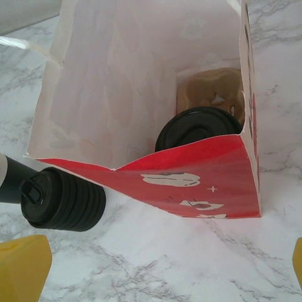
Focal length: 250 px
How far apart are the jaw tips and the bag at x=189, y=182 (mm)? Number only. 77
